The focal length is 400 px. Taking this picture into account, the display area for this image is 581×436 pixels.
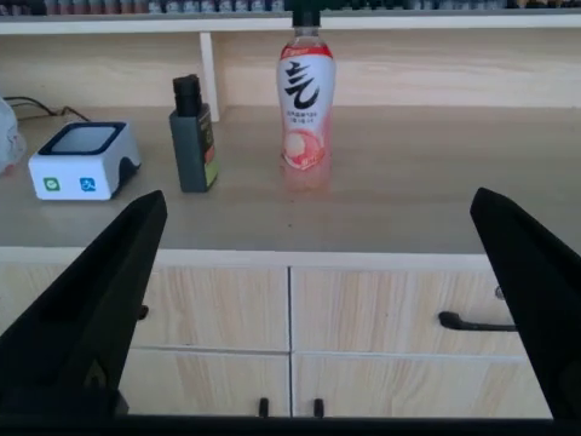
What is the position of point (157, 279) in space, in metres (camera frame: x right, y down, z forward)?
(-0.137, 0.064, 0.415)

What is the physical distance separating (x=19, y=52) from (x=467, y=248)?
889 mm

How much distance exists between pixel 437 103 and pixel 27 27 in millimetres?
761

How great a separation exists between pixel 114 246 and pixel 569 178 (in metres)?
0.58

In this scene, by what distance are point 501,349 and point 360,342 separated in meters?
0.17

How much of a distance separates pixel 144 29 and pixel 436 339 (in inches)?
25.68

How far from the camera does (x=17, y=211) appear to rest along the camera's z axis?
1.516 ft

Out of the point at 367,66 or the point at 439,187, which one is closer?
the point at 439,187

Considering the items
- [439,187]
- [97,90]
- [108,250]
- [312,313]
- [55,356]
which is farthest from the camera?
[97,90]

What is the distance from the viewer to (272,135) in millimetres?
642

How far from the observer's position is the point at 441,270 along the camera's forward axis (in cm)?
39.0

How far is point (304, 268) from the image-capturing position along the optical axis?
0.40m

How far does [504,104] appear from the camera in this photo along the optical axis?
2.565 feet

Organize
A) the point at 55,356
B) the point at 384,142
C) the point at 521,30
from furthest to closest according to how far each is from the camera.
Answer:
the point at 521,30 → the point at 384,142 → the point at 55,356

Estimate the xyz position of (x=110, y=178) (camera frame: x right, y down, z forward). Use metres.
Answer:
(-0.216, -0.047, 0.479)

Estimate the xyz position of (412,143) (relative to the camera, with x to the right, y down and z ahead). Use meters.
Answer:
(0.187, -0.114, 0.606)

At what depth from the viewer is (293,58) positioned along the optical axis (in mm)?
397

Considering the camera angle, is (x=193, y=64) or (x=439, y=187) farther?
(x=193, y=64)

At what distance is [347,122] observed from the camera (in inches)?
26.38

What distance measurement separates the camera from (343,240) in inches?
16.02

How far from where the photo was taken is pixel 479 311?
421 millimetres

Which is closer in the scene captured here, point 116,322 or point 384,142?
point 116,322

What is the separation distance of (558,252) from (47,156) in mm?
512
